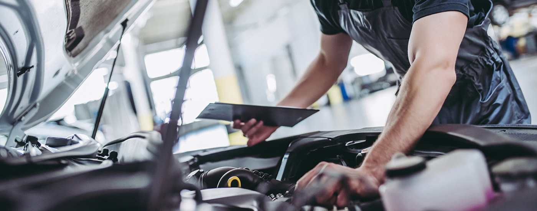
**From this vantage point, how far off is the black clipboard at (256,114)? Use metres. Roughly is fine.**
1.04 metres

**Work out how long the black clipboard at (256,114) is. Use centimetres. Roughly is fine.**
29 centimetres

